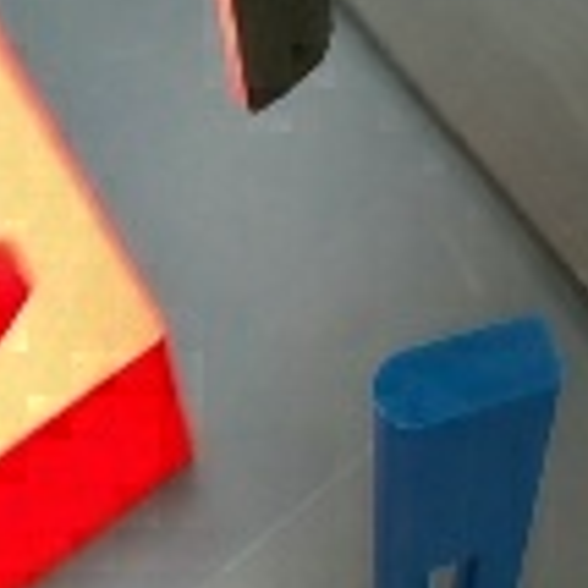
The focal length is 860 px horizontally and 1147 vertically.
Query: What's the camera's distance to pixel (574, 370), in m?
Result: 0.294 metres
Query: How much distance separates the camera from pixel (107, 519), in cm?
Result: 27.7 centimetres
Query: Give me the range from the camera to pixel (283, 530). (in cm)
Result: 27.4 centimetres
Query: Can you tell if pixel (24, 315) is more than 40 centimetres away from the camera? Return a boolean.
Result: false
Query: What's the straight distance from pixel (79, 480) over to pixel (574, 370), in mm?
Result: 167 millimetres
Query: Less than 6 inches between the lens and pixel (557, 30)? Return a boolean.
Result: false
